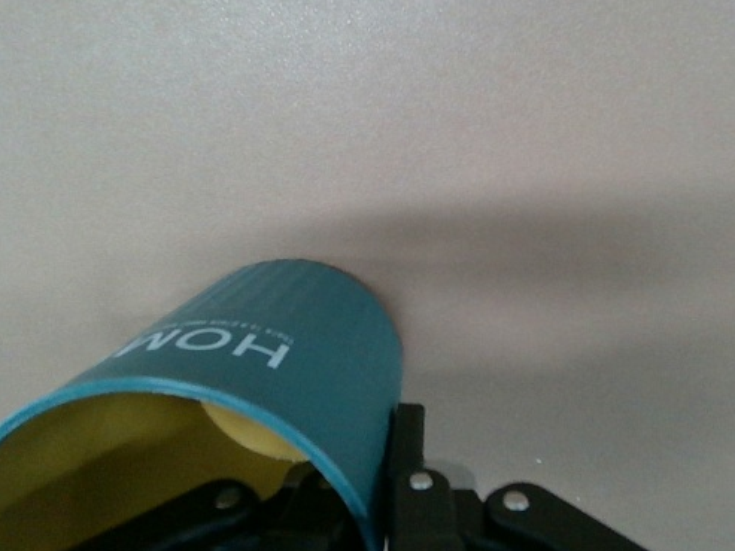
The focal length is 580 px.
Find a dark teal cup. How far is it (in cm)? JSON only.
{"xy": [272, 374], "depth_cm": 11.2}
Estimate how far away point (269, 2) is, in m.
0.178
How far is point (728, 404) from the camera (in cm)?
19.9
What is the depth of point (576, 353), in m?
0.198
